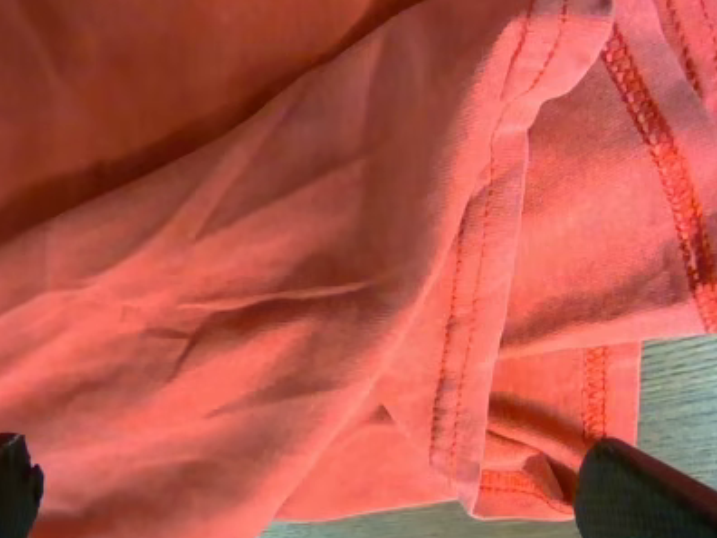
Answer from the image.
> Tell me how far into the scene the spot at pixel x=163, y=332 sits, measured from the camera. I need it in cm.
20
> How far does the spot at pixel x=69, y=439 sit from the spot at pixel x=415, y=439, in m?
0.13
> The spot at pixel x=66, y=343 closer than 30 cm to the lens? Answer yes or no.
Yes.
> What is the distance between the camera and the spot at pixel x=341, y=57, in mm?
159
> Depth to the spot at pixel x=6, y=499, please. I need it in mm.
83
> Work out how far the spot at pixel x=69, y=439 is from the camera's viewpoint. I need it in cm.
22
